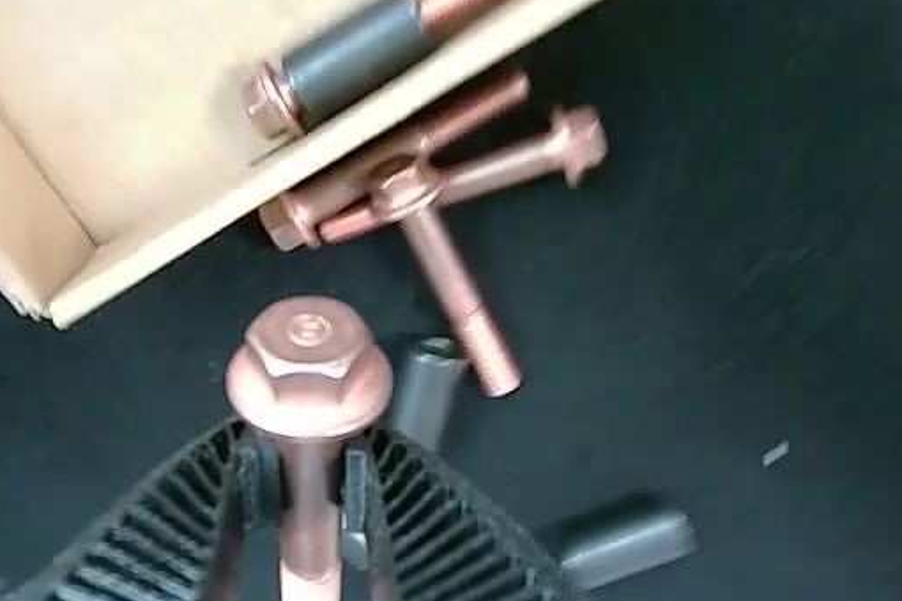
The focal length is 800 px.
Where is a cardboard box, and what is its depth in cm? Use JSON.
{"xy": [45, 57], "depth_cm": 19.9}
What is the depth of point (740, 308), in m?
0.210
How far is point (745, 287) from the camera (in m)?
0.208
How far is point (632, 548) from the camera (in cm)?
23.3
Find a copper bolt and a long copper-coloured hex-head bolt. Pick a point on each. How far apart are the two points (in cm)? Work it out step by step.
Copper bolt: at (292, 216), depth ≈ 20.0 cm
Long copper-coloured hex-head bolt: at (405, 184), depth ≈ 19.5 cm
Offset across the image ≈ 2.9 cm
Depth offset = 20.0 − 19.5 = 0.5 cm
Total distance = √(offset across the image² + depth offset²) = √(2.9² + 0.5²) = 2.9 cm
